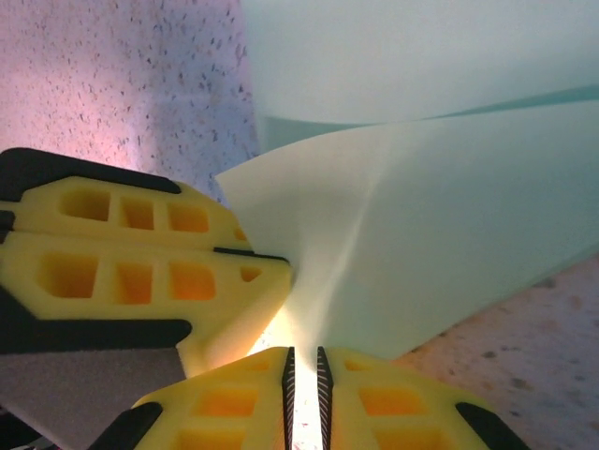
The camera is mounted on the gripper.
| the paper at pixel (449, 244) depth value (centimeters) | 6.9 |
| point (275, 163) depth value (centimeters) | 8.8 |
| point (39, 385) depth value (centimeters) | 5.9 |
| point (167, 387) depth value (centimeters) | 6.8 |
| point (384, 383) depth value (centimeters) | 6.9 |
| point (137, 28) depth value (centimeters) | 13.6 |
